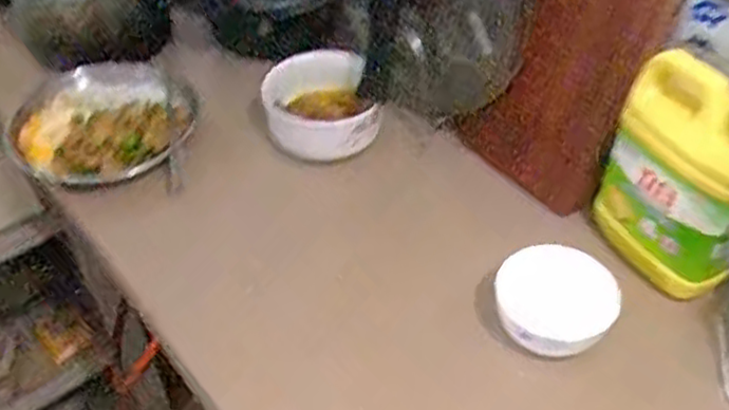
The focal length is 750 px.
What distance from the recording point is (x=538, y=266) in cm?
69.5

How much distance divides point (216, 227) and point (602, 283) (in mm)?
459

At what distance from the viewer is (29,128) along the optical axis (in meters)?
0.893

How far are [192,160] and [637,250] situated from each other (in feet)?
1.658

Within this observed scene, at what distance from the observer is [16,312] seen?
1183 millimetres

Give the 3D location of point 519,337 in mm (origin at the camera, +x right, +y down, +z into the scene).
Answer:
(143, 122, 693)

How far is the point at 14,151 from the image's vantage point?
37.00 inches

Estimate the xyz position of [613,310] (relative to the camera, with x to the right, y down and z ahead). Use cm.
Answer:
(22.6, 9.6, 68.4)

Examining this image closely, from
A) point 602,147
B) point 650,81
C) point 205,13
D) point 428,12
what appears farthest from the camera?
point 205,13

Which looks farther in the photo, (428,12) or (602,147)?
(428,12)

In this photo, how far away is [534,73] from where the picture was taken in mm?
802

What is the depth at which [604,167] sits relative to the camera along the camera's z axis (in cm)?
77.0

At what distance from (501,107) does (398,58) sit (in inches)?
5.32

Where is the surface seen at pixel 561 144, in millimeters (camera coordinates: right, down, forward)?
(209, -65, 799)

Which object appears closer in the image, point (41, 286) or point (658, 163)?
point (658, 163)

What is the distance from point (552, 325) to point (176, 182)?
45.7 centimetres

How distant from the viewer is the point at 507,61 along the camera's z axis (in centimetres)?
80.8

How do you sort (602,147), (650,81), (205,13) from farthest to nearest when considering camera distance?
(205,13), (602,147), (650,81)

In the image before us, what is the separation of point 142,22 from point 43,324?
542 millimetres

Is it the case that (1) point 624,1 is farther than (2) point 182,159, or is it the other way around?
(2) point 182,159

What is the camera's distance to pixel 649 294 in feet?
2.512

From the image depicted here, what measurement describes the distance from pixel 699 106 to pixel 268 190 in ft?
1.622

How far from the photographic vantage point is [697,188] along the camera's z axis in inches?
26.21
